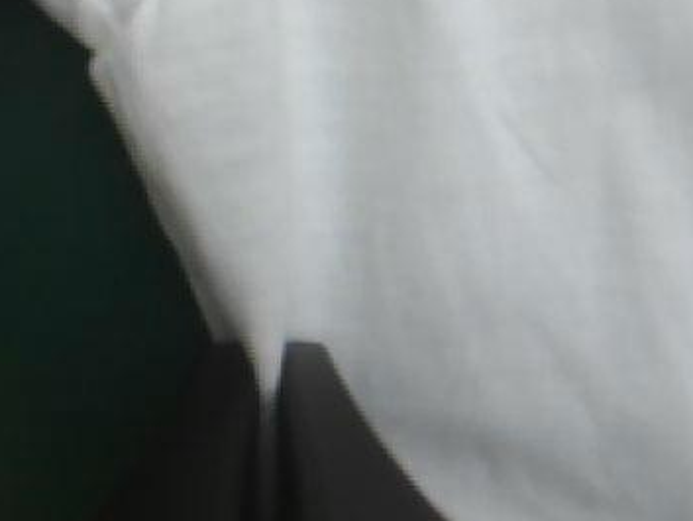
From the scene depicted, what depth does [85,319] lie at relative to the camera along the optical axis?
122 mm

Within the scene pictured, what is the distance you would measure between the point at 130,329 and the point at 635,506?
73mm

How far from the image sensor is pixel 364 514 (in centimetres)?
8.2

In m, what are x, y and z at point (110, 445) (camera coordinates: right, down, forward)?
(-0.030, 0.023, 0.125)

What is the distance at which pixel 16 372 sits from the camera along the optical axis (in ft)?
0.399

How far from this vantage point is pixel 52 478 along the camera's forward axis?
0.125 m

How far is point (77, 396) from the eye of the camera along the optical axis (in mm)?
123

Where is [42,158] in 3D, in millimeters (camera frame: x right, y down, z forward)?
(-38, -13, 118)

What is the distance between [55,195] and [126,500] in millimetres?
49

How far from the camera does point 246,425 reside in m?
0.097

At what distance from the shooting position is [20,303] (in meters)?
0.120

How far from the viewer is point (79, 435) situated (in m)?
0.124

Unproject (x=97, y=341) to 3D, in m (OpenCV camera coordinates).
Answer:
(-0.031, 0.010, 0.122)

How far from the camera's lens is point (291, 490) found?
9.3 cm
